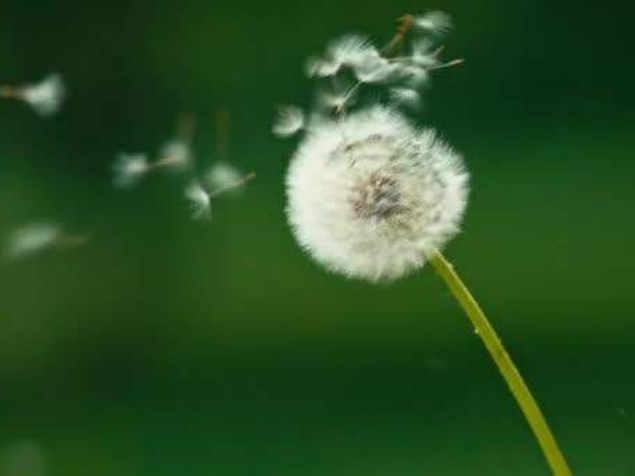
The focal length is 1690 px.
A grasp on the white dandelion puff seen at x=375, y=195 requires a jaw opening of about 42 mm.
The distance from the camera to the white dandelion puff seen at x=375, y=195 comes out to 395 mm.
